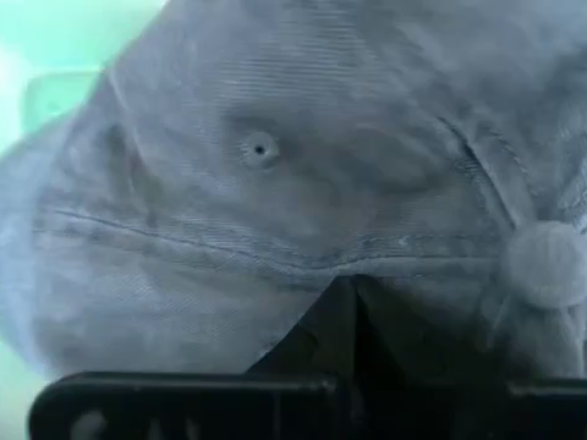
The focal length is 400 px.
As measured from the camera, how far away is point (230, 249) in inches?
4.49

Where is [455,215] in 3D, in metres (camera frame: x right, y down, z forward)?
(0.043, -0.001, 0.103)

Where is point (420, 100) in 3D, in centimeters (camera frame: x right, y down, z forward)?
(3.3, -3.1, 10.3)

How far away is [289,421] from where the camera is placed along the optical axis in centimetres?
3.5

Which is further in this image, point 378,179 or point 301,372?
point 378,179

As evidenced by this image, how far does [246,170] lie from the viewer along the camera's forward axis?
0.368 feet

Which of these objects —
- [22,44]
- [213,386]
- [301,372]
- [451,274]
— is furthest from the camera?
[22,44]

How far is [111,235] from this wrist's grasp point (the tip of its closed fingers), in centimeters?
7.1

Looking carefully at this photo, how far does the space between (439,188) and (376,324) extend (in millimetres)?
48

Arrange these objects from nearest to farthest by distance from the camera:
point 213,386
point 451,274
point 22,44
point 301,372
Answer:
point 213,386, point 301,372, point 451,274, point 22,44

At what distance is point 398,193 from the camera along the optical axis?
4.22 inches

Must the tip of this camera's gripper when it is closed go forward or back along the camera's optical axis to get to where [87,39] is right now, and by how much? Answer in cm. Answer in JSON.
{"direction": "forward", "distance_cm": 9.5}

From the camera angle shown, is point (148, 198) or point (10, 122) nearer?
point (148, 198)

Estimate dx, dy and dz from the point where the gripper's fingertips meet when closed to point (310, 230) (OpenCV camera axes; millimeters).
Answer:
(-8, -17, 1)

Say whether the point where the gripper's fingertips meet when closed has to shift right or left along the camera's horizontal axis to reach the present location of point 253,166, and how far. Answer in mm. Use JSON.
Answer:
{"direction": "left", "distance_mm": 23}

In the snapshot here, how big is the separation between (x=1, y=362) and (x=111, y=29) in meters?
0.186

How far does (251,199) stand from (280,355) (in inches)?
2.25

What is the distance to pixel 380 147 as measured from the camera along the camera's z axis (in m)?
0.106

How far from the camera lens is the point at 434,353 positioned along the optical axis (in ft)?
0.207

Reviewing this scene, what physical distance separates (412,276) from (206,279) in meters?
0.058

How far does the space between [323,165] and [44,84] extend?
0.174 m

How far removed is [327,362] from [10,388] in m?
0.230

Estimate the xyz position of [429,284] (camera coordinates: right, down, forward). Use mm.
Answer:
(35, 17, 101)

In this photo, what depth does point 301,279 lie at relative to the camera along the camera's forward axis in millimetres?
110

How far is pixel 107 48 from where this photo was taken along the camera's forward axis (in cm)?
20.5

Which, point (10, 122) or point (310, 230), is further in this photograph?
point (10, 122)

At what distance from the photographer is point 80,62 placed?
0.204 metres
